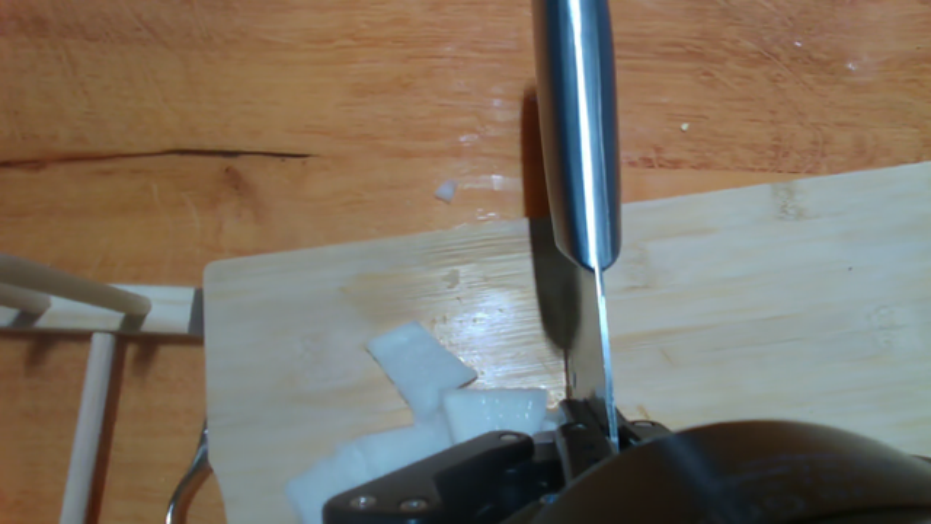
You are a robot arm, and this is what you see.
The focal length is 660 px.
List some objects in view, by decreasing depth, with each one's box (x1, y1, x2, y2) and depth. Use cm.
1. metal wire utensil: [166, 419, 212, 524], 26.8 cm
2. wooden rack: [0, 253, 204, 524], 26.2 cm
3. wooden cutting board: [205, 163, 931, 524], 25.7 cm
4. white vegetable piece: [367, 322, 477, 421], 25.4 cm
5. white vegetable piece: [285, 413, 451, 524], 24.1 cm
6. white vegetable piece: [442, 389, 547, 444], 23.5 cm

